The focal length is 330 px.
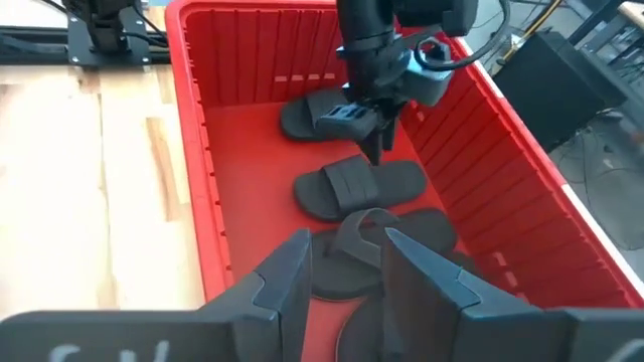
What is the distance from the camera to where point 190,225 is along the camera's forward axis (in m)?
0.481

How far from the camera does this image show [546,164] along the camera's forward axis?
41.0cm

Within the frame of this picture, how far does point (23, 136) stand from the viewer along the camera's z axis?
481mm

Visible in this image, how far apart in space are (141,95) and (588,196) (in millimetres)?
2706

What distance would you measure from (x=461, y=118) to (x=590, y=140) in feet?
9.119

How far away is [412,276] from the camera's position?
8.0 centimetres

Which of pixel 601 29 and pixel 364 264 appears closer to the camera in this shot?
pixel 364 264

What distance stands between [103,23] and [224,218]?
0.385 meters

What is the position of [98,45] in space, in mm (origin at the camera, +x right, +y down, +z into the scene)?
(-386, -238, 562)

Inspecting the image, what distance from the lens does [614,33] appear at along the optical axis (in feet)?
6.845

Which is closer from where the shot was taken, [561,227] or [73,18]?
[561,227]

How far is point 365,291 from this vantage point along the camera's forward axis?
458 mm

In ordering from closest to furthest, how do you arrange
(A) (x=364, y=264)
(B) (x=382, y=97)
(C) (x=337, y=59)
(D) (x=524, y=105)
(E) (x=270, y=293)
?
(E) (x=270, y=293) < (B) (x=382, y=97) < (A) (x=364, y=264) < (C) (x=337, y=59) < (D) (x=524, y=105)

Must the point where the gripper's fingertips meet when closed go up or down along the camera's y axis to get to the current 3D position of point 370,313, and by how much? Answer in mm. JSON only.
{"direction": "down", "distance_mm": 159}

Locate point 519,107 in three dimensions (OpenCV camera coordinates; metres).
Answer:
(1.346, -0.508, 2.179)

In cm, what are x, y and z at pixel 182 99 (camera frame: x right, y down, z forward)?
(-14.7, -8.9, 34.8)

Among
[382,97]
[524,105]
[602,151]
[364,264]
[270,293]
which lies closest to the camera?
[270,293]

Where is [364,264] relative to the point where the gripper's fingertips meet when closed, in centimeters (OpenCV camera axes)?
(5.4, 10.0, 35.8)

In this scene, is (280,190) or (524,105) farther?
(524,105)

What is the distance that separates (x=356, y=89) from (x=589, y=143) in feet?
9.813

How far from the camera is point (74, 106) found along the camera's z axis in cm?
52.9

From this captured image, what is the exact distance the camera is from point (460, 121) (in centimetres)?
51.9

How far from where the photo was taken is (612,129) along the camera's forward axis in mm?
2645

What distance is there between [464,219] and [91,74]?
691mm

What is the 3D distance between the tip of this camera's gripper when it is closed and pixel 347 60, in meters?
0.276

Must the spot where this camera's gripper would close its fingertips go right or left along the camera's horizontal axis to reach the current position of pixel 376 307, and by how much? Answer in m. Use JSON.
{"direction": "right", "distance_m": 0.068}

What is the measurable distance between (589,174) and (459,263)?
2.497 meters
